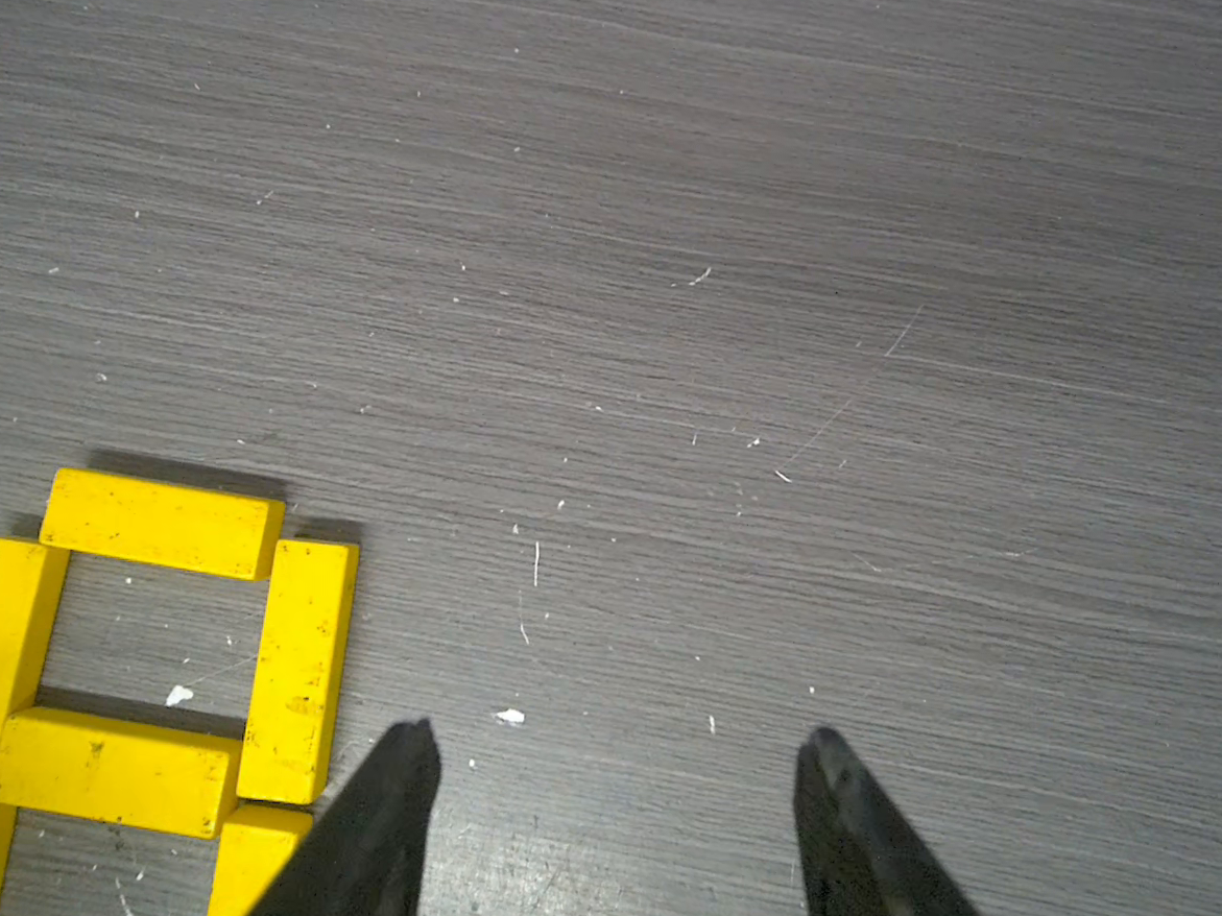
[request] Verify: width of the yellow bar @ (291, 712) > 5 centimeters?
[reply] no
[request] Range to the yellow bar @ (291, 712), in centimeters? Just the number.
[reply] 27.5
